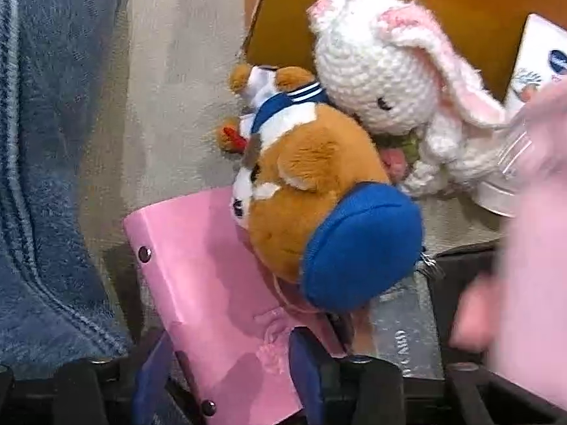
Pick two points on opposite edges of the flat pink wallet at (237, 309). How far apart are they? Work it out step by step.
Actual size ≈ 10.0 cm
Endpoints: (185, 196), (288, 418)
Size in pixels = √((288 - 185)² + (418 - 196)²) = 245 px
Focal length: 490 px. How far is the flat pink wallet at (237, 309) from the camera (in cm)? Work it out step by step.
Distance = focal length × actual size / size in pixels = 490 × 10.0 / 245 = 20.0 cm
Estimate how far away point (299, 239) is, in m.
0.158
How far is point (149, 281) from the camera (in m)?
0.197
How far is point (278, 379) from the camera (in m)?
0.186
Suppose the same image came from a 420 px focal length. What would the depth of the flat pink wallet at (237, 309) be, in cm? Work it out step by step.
Distance = focal length × actual size / size in pixels = 420 × 10.0 / 245 = 17.1 cm
